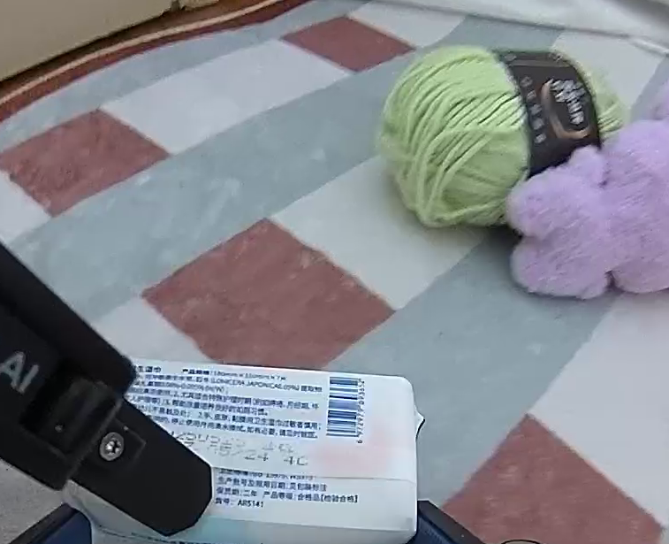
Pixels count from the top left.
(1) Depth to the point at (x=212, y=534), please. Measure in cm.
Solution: 12.1 centimeters.
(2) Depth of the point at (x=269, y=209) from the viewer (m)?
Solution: 0.294 meters.
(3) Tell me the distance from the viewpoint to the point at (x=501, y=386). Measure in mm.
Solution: 242 millimeters.
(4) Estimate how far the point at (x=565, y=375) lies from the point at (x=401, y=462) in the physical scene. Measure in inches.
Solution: 5.6 inches.
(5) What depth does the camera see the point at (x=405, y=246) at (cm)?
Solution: 28.8 centimeters.
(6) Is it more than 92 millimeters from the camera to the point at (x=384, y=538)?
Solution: Yes.
